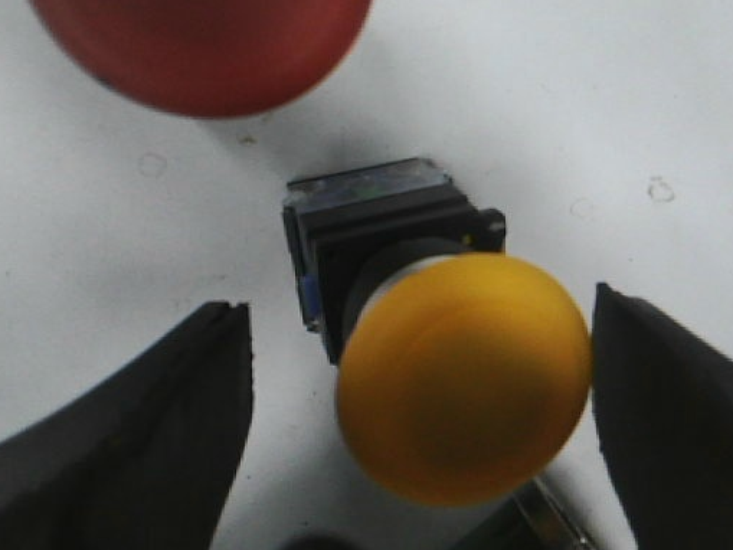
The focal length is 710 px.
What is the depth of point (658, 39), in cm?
18.4
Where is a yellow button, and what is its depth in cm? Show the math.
Position in the image: (464, 382)
Opposite edges: (370, 475), (559, 285)
Size in pixels = sqrt((559 - 370)^2 + (475 - 285)^2) = 268 px
Actual size: about 3.8 cm
Distance = focal length * actual size / size in pixels = 710 * 3.8 / 268 = 10.1 cm
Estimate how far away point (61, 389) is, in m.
0.160
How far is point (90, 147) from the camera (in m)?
0.150
